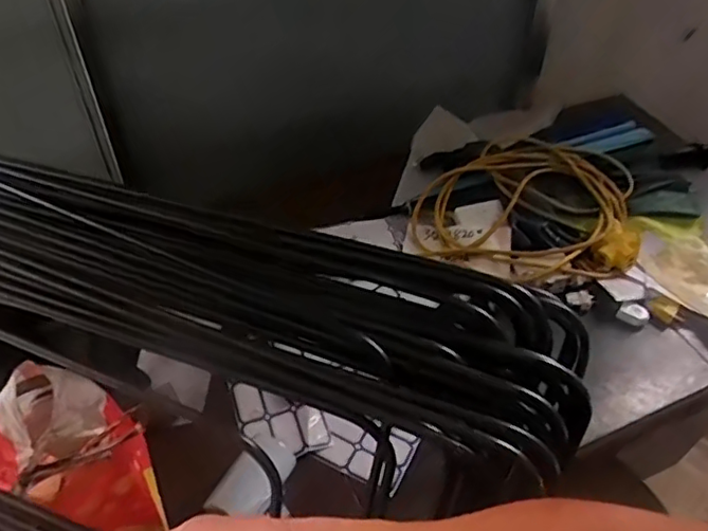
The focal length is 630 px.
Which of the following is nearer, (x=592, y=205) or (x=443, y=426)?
(x=443, y=426)

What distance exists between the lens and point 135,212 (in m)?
0.669

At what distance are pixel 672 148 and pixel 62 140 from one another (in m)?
1.325

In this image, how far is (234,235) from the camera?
63.1 centimetres

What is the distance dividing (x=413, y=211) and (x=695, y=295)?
0.490 meters

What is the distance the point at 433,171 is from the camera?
126.3cm

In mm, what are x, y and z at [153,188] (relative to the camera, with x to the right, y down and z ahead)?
(-395, -152, 1248)

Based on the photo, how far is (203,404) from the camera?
858mm

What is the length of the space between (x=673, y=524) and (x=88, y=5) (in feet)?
3.620

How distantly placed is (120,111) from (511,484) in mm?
1003

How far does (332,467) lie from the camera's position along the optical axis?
2.746 feet

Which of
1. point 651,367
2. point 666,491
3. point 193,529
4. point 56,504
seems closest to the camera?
point 193,529

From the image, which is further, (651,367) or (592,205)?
(592,205)

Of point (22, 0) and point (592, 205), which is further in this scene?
point (22, 0)

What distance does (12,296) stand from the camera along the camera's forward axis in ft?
1.966

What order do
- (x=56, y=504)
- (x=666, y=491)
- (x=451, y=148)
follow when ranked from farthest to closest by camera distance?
1. (x=666, y=491)
2. (x=451, y=148)
3. (x=56, y=504)

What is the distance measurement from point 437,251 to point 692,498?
3.527 feet

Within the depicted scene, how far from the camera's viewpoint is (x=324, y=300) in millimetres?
580

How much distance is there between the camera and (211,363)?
1.761 ft

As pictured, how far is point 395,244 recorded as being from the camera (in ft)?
3.590

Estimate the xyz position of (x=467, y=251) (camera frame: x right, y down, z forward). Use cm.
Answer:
(19.0, -2.4, 106.0)

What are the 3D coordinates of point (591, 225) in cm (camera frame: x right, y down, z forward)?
(42.5, -7.1, 113.1)

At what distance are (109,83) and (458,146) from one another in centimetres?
66.7
